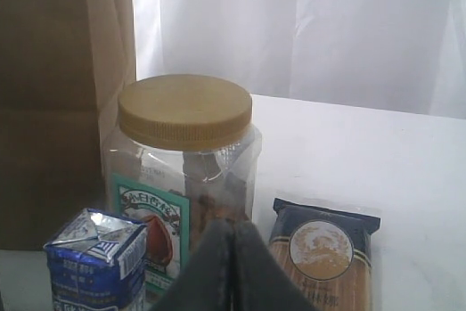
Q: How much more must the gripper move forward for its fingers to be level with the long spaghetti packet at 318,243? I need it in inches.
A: About 8.6 in
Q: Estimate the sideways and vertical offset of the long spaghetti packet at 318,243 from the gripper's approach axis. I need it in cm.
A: Right by 7.9 cm, then down by 14.3 cm
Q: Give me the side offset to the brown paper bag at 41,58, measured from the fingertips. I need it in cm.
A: Left by 12.5 cm
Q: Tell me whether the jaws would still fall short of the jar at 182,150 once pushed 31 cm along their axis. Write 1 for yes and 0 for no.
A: 0
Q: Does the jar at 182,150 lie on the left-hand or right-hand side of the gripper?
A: Left
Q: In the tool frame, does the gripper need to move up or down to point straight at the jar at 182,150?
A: Down
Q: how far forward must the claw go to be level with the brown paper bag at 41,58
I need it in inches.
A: About 7.9 in
